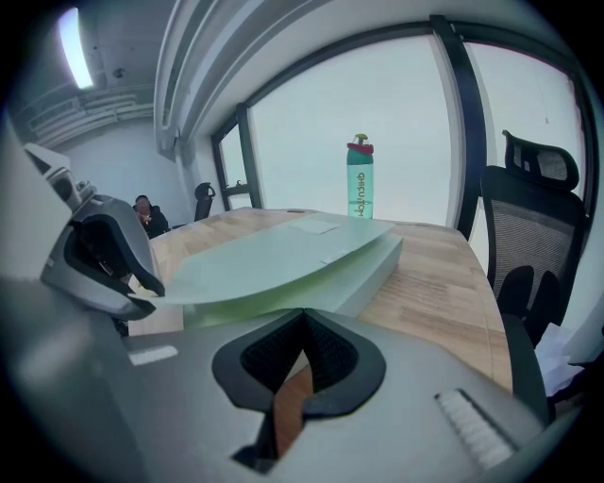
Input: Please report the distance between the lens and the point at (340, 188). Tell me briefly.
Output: 879mm, roughly.
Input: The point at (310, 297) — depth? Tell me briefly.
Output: 131mm or so.
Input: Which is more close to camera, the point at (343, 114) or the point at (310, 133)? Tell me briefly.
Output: Going with the point at (343, 114).
